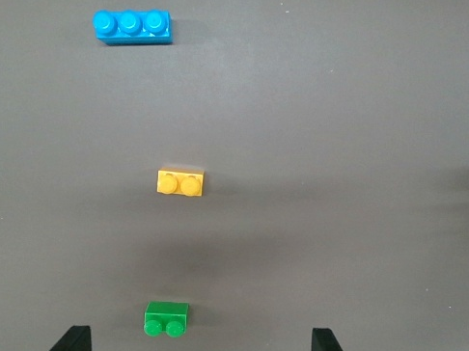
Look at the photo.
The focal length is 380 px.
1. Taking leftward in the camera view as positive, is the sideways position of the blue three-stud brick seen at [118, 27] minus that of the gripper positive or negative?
positive
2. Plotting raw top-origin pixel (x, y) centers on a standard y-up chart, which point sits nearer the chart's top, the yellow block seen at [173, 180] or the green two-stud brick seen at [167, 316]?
the green two-stud brick
